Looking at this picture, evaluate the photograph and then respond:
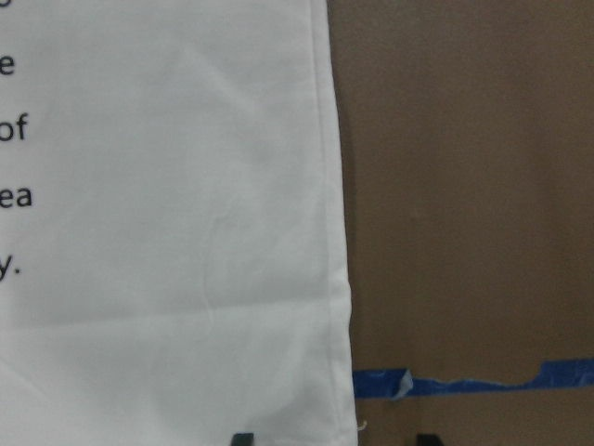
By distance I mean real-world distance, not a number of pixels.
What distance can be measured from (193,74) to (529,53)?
0.386 feet

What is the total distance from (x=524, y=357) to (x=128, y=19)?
0.593ft

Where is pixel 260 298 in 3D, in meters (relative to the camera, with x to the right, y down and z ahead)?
(-0.013, 0.027, 0.148)

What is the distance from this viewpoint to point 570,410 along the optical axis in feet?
0.499

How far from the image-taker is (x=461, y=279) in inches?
5.95

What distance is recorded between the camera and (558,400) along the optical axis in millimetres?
152

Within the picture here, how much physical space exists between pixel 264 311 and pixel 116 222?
0.195 feet

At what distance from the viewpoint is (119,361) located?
14.7 cm

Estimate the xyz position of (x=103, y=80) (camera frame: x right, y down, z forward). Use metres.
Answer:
(-0.066, -0.048, 0.146)

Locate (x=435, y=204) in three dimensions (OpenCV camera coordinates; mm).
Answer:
(48, -6, 151)

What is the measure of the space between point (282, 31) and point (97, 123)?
70 mm

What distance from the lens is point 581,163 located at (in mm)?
152

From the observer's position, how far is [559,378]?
152mm

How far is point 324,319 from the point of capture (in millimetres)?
148

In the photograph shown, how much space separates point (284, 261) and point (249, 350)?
0.033 meters

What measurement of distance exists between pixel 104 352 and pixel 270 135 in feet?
0.308

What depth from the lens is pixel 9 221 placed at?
14.6 centimetres

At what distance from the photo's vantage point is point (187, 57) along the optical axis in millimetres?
147
